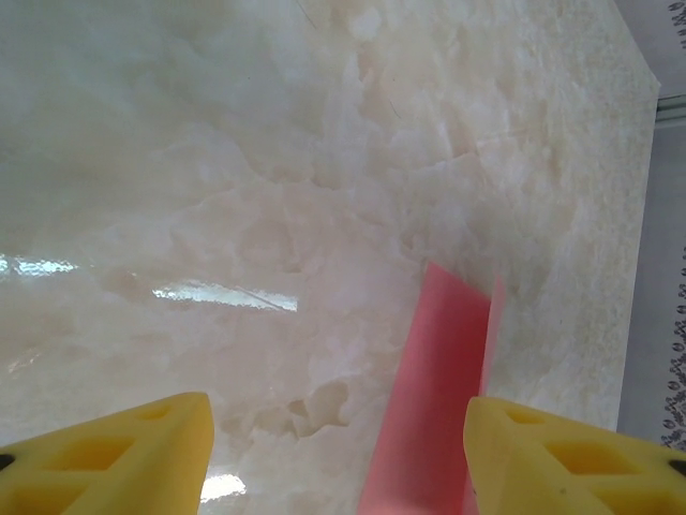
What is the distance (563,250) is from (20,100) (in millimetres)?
445

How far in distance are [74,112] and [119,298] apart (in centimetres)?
6.6

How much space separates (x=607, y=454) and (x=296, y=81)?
0.605ft

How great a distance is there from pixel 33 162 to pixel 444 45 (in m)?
0.241

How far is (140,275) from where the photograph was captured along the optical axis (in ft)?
0.518

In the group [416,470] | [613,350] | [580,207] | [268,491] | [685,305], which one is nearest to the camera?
[268,491]

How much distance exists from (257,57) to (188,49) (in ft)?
0.104

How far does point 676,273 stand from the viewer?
0.670 metres

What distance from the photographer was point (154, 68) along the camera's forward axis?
0.155 metres

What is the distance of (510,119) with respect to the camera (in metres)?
0.335

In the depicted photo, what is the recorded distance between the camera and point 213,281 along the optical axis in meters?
0.178

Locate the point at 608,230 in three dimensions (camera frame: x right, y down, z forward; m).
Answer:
(0.339, -0.039, 0.521)

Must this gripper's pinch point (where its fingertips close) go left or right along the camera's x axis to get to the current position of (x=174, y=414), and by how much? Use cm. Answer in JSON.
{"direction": "left", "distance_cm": 3.1}

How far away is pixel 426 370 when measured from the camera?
0.284m

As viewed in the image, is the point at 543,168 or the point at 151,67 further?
the point at 543,168

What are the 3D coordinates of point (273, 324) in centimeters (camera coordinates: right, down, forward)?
(-2.9, 3.0, 19.9)

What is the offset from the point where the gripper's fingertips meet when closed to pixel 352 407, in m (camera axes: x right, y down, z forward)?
(0.008, 0.049, 0.145)

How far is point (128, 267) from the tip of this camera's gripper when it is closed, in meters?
0.104

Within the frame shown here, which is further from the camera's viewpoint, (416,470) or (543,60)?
(543,60)

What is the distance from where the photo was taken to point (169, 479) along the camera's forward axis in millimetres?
72

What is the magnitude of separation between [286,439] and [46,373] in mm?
113

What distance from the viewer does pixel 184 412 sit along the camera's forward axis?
79mm

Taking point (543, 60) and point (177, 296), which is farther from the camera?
point (543, 60)

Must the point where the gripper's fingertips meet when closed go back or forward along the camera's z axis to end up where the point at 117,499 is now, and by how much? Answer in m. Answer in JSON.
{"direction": "back", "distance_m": 0.038}

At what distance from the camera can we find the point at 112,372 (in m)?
0.154

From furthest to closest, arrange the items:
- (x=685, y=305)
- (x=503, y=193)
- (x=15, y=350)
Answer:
(x=685, y=305) > (x=503, y=193) > (x=15, y=350)

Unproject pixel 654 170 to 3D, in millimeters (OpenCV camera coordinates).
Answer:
(537, -154, 703)
